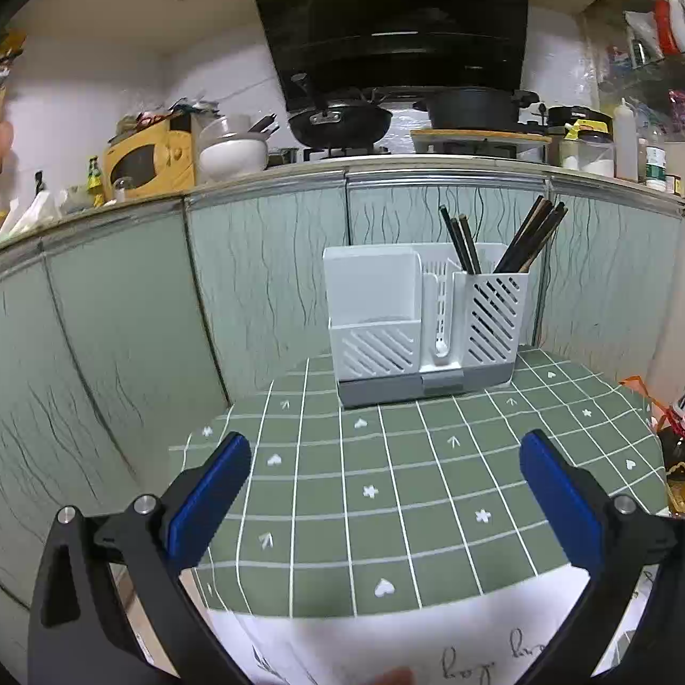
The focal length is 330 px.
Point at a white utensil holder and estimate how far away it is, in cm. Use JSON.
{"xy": [417, 328], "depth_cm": 36.9}
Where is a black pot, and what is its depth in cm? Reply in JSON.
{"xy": [456, 107], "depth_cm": 72.5}
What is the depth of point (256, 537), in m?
0.237
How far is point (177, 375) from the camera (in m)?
0.741
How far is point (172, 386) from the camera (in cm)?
71.6
